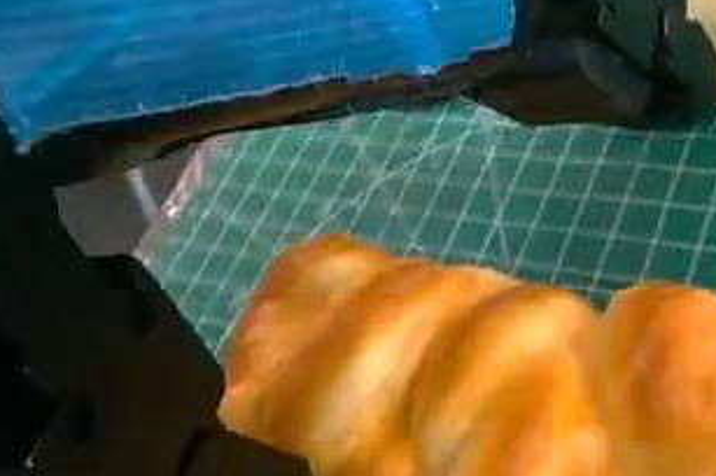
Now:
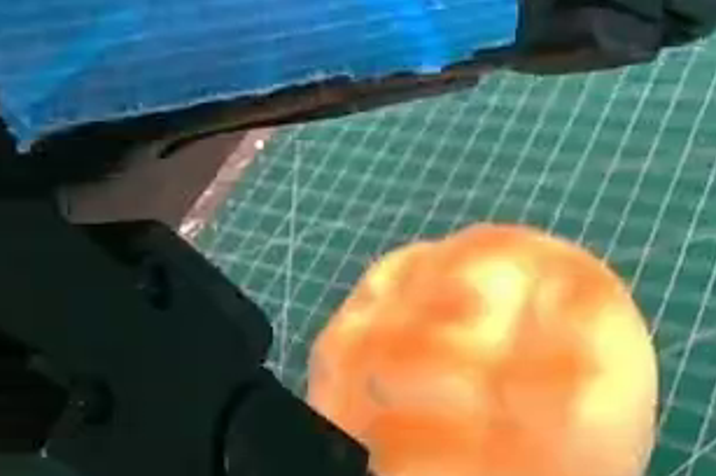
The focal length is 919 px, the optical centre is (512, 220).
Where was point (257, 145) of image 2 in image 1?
out of view
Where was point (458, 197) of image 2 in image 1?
out of view
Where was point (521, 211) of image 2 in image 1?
out of view
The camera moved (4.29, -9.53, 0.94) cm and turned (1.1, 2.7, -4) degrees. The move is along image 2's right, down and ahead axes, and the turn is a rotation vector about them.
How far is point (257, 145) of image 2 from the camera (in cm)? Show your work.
In image 1: out of view, so can't triangulate
Depth ≈ 31.3 cm
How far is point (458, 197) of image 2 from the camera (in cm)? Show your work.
In image 1: out of view, so can't triangulate
Depth ≈ 27.3 cm
